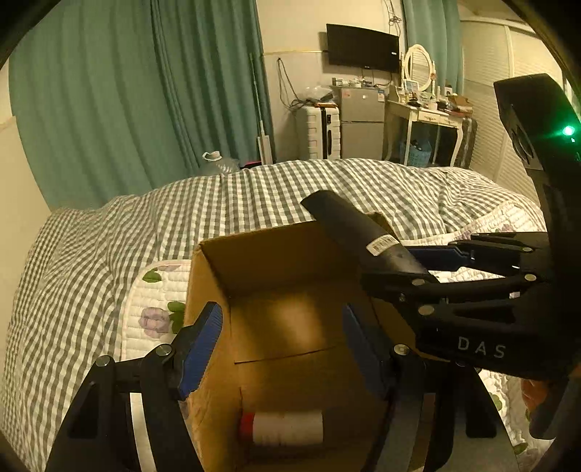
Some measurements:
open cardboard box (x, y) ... 287,254
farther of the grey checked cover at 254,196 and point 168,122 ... Point 168,122.
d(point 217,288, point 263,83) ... 2.050 m.
